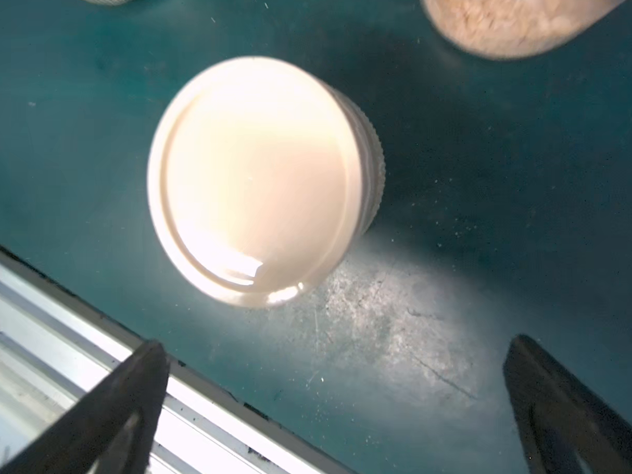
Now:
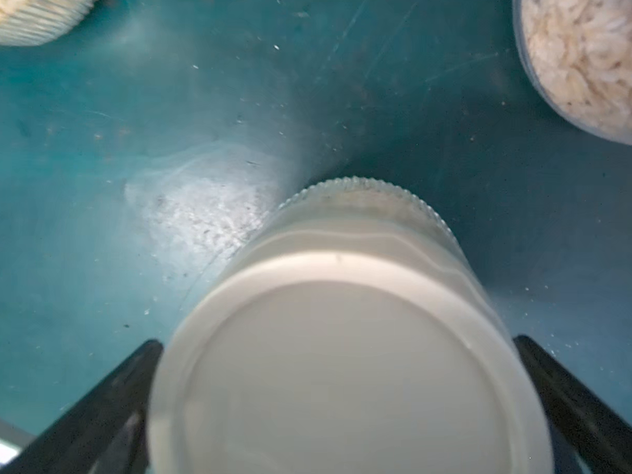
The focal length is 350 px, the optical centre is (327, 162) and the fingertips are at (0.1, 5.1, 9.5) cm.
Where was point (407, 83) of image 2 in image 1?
[352, 28]
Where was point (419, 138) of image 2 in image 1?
[359, 67]
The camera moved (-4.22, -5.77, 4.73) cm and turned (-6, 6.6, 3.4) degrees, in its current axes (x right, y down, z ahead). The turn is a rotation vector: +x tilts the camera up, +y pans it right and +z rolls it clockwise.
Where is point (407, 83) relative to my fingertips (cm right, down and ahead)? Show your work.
Match in image 1: (352, 28)
Lens distortion: small
With the camera's turn undone = (352, 28) rotated by (6, -6.6, -3.4) degrees = (302, -16)
Shift in x = 302 - 407 = -105 px
Pixels from centre = 302 - 327 = -25 px
Depth = (focal length * move right - pixels from centre * move ahead) / shift = (350 * (-4.22) - (-25) * 4.73) / (-105) = (-1477 - (-118.25)) / (-105) = -1358.75 / (-105) = 12.9 cm
Right of the camera ≈ 3.0 cm
Down from the camera ≈ -2.7 cm
From the fingertips = (right, down, depth) - fingertips = (3.0, -2.7, 12.9) - (0.1, 5.1, 9.5) = (2.9, -7.8, 3.4) cm
Is that point where the fingertips would close? no
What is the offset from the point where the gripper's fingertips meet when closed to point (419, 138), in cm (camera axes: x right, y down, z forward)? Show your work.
Match in image 1: (359, 67)
Lens distortion: small
With the camera's turn undone = (359, 67) rotated by (6, -6.6, -3.4) degrees = (312, 26)
Shift in y = 26 - 138 = -112 px
Pixels from centre = 26 - 162 = -136 px
Depth = (focal length * move down - pixels from centre * move ahead) / shift = (350 * (-5.77) - (-136) * 4.73) / (-112) = (-2019.5 - (-643.28)) / (-112) = -1376.22 / (-112) = 12.3 cm
Right of the camera = (x - centre x) * depth / focal length = (419 - 327) * 12.3 / 350 = 3.2 cm
Down from the camera = (y - centre y) * depth / focal length = (138 - 162) * 12.3 / 350 = -0.8 cm
From the fingertips = (right, down, depth) - fingertips = (3.2, -0.8, 12.3) - (0.1, 5.1, 9.5) = (3.1, -5.9, 2.8) cm
Is that point where the fingertips would close? no
